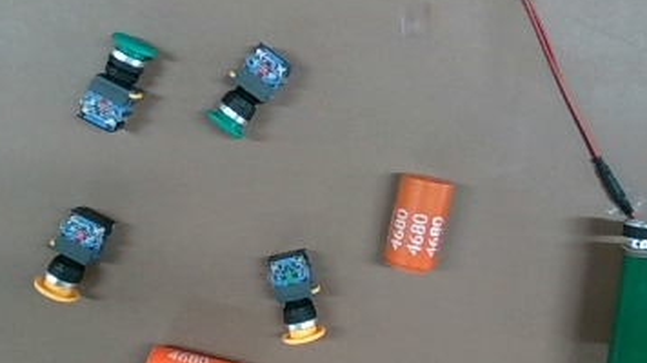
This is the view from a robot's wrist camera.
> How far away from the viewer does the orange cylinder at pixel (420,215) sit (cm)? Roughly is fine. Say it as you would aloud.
Fifty-nine centimetres
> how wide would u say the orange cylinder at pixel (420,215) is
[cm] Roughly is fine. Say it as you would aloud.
Five centimetres
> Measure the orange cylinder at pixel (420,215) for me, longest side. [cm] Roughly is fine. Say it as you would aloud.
Eight centimetres
